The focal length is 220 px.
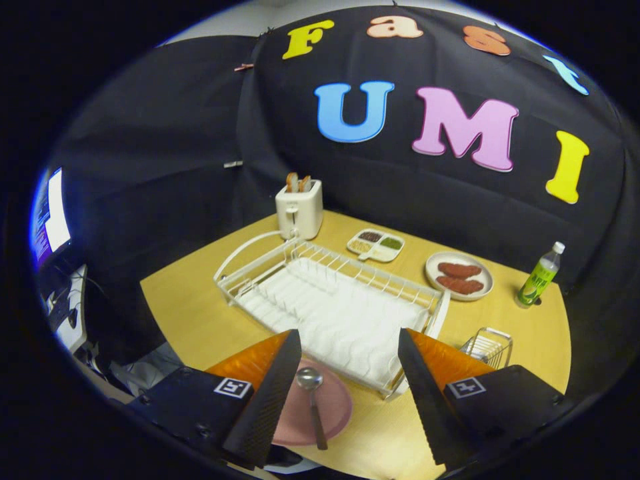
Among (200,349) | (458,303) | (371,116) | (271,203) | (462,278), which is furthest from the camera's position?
(271,203)

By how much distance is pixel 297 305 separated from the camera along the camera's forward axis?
1.428 feet

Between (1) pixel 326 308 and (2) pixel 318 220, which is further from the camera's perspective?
(2) pixel 318 220

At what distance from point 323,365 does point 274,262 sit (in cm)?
34.5

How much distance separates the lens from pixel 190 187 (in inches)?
34.71

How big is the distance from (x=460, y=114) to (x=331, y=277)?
723mm

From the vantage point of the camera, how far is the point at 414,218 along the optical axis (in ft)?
2.492

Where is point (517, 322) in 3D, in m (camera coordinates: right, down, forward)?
(0.455, 0.223, 0.318)

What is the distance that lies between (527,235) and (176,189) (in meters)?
1.449

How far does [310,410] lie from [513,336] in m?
0.445

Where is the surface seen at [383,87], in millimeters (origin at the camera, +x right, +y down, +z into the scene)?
(198, -647, 586)

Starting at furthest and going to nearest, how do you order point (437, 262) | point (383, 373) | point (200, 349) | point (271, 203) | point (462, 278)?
point (271, 203), point (437, 262), point (462, 278), point (200, 349), point (383, 373)

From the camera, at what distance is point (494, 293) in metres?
0.423

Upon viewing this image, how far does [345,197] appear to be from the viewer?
2.929 ft

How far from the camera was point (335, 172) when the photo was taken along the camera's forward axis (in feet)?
2.843

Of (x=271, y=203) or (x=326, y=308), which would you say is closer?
(x=326, y=308)

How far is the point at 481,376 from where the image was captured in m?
0.054

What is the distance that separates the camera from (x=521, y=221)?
511 millimetres

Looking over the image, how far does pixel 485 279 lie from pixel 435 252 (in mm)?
198

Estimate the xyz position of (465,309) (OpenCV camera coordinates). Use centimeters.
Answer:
(32.6, 18.2, 39.6)

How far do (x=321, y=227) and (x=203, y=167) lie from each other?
2.230 feet

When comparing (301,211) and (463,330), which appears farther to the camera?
(301,211)

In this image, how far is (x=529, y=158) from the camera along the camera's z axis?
0.412 meters
